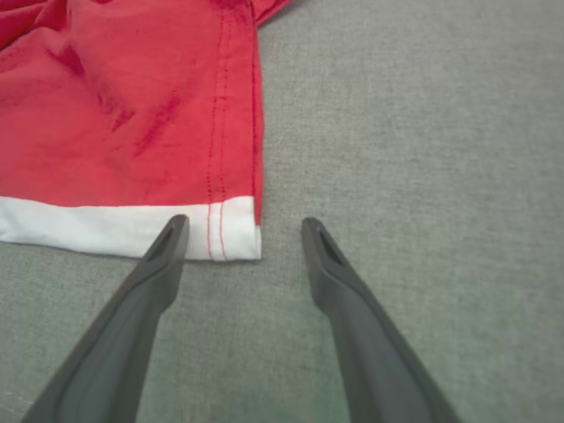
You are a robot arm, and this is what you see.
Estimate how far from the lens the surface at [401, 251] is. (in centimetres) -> approx. 10.0 centimeters
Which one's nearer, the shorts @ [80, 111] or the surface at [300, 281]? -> the surface at [300, 281]
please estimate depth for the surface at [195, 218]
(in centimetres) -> approx. 10.6 centimeters
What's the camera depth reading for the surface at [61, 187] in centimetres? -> approx. 11.9 centimeters
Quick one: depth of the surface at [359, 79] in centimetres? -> approx. 13.8 centimeters
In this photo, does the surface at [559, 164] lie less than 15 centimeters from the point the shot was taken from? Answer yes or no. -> yes
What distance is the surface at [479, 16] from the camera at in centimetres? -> approx. 15.7 centimeters
